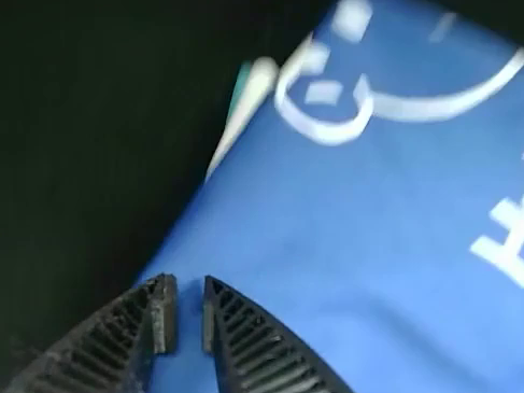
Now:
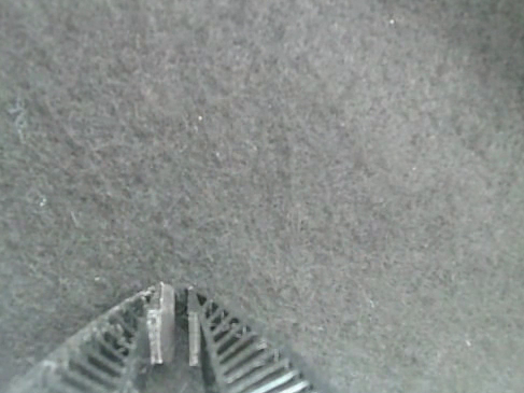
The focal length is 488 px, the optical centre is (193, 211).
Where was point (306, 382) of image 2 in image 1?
on the gripper
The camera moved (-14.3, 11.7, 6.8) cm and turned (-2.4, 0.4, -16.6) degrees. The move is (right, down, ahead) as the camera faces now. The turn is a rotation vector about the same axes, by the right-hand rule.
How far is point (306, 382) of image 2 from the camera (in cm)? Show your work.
Match in image 1: it moves with the camera, so can't triangulate
Estimated depth ≈ 9.5 cm
